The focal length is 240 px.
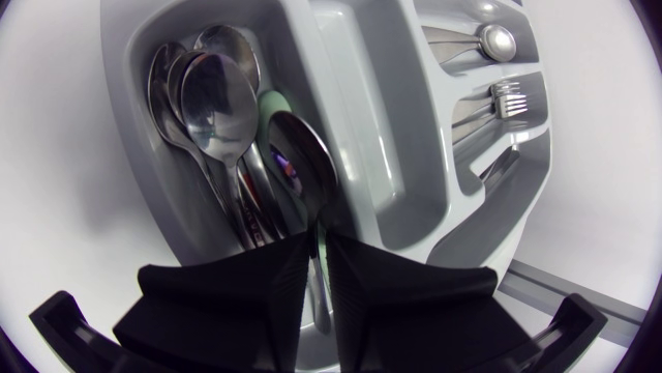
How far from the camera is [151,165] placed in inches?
2.43

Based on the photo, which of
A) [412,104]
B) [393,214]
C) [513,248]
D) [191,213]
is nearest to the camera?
[191,213]

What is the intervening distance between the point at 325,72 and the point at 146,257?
11.8 centimetres

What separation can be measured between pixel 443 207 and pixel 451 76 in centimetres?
6.5

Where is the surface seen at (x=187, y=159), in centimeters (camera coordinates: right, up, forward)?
(-5.4, 0.6, 8.5)

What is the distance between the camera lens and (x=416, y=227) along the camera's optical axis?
11.0 centimetres

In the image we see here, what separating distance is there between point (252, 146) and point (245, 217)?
0.03 m

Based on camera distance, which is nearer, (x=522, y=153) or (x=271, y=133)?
(x=271, y=133)

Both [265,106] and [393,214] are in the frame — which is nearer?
[265,106]

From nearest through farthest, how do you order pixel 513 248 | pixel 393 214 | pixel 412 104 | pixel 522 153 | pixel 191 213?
pixel 191 213 < pixel 412 104 < pixel 393 214 < pixel 522 153 < pixel 513 248

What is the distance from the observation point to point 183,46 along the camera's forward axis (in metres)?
0.07

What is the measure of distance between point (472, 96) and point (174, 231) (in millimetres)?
223

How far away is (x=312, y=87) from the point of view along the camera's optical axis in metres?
0.07

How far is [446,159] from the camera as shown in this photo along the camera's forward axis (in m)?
0.10

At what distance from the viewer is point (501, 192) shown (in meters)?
0.18

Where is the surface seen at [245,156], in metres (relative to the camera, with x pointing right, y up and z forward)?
(-0.031, 0.007, 0.094)

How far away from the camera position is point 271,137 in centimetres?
8.9

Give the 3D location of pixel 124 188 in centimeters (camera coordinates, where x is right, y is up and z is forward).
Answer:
(-9.2, -0.6, 8.2)

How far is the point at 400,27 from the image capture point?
0.276 ft

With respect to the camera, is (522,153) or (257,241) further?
(522,153)

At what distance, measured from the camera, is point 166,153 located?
0.07m

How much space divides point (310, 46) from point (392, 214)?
0.09 meters

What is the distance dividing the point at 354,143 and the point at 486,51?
21.4 centimetres
